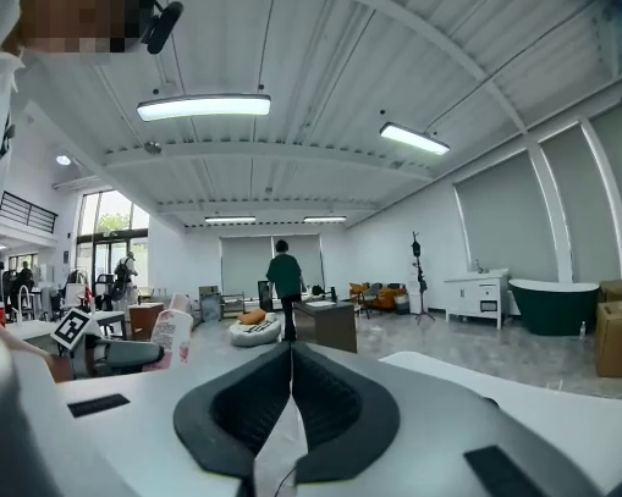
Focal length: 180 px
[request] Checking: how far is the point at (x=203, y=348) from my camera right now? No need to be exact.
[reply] 2.7 m
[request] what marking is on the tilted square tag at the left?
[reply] A black and white fiducial-style pattern
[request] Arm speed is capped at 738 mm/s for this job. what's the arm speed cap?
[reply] 738 mm/s
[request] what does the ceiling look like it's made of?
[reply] It looks like corrugated metal sheeting, painted white.
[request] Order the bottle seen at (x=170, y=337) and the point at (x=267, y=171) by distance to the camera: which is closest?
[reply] the bottle seen at (x=170, y=337)
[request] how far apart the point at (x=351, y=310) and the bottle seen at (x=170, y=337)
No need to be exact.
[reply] 1.9 m
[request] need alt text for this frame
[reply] Wide-angle gripper view of a bright, high-ceilinged workspace with a person in a green top standing in the middle and a dark green bathtub on the right.
